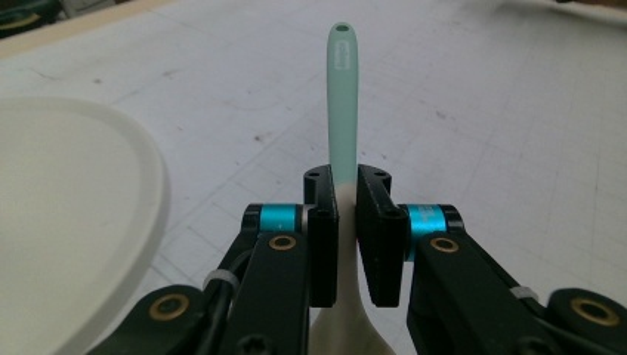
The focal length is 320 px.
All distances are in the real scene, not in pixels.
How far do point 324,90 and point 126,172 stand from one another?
0.164 meters

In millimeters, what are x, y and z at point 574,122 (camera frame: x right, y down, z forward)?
(217, -46, 265)

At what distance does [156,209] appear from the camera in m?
0.169

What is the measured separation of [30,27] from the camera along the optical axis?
2.662 feet

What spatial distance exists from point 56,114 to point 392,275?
0.812 feet

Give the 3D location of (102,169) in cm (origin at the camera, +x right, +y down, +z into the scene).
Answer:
(-12.3, -0.5, 18.7)

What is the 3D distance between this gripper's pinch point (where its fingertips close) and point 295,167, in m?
0.101

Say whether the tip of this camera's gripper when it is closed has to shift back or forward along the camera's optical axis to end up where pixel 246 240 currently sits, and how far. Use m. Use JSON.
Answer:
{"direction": "back", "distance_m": 0.033}

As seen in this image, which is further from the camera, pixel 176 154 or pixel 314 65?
pixel 314 65

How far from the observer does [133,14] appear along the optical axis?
0.356 meters

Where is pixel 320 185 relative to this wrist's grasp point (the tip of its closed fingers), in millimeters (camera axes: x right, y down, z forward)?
(-8, -5, -18)

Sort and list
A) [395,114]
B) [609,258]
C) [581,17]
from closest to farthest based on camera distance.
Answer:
[609,258]
[395,114]
[581,17]

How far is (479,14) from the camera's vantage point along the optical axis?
0.417 m

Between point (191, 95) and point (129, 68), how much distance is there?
0.073 m

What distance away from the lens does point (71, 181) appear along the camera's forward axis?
0.179 metres

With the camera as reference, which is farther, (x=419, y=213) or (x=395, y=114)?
(x=395, y=114)

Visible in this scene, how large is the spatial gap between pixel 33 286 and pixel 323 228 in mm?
143

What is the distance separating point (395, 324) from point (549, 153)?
18.5cm

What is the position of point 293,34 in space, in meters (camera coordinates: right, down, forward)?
(-0.022, -0.153, 0.343)

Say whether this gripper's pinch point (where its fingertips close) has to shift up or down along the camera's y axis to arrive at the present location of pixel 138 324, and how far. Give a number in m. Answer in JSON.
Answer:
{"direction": "down", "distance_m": 0.016}

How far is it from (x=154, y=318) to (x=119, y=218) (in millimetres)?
135

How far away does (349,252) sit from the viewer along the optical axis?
3.63 inches

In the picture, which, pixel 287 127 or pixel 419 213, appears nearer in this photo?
pixel 419 213

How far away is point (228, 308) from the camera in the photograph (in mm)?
60

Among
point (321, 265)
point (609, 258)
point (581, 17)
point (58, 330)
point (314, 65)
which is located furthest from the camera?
point (581, 17)

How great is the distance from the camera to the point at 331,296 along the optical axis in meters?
0.081

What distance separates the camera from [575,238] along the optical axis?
0.611 feet
